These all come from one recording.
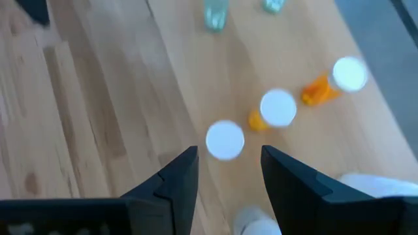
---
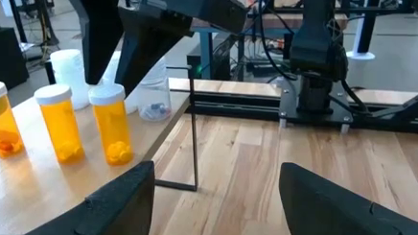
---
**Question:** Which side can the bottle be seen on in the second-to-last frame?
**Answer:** right

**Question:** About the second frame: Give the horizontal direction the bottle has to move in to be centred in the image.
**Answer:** right

